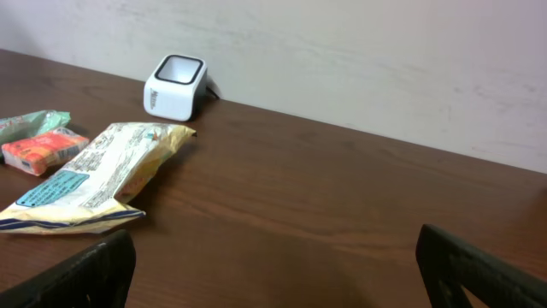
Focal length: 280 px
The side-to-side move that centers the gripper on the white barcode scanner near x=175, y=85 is 169 millimeters left.
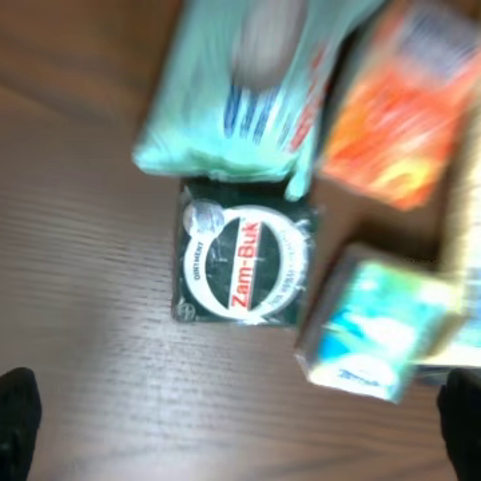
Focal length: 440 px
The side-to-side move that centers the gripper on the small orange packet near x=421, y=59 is 74 millimeters right.
